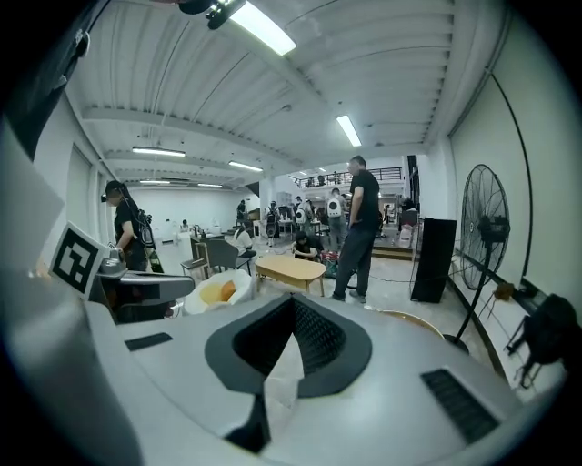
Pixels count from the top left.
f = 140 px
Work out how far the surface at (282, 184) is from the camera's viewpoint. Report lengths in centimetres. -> Roughly 616.6 cm from the viewpoint.
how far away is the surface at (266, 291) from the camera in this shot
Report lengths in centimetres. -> It's roughly 199.9 cm from the lens.
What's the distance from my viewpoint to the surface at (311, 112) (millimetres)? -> I'd say 2106 mm.
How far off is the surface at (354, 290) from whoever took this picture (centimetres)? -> Approximately 177.4 cm.
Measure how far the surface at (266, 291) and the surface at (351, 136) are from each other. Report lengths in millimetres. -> My estimate is 3194 mm.
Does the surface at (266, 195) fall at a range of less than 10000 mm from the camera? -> Yes.
